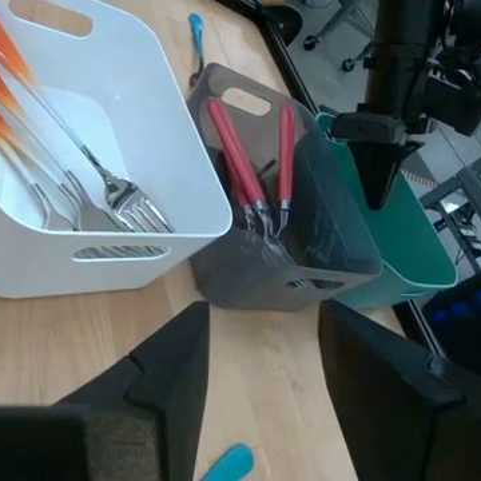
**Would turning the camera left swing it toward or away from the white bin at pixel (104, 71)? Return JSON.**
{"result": "toward"}

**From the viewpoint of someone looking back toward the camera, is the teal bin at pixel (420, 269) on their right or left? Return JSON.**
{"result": "left"}

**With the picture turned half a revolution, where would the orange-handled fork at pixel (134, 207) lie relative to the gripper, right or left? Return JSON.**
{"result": "right"}

